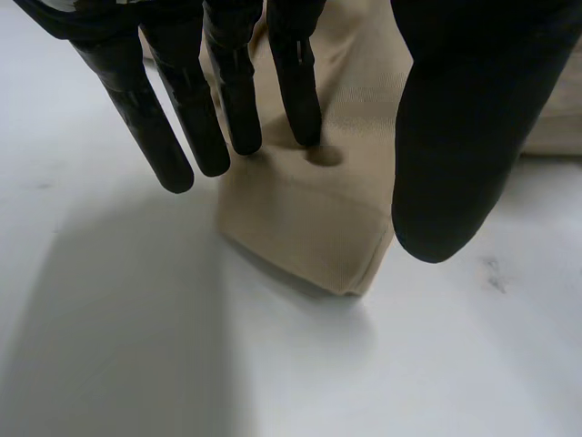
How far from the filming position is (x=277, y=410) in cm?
14.0

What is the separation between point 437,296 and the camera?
0.626 ft

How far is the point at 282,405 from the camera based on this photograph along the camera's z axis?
140 mm

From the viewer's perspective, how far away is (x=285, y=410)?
5.53 inches
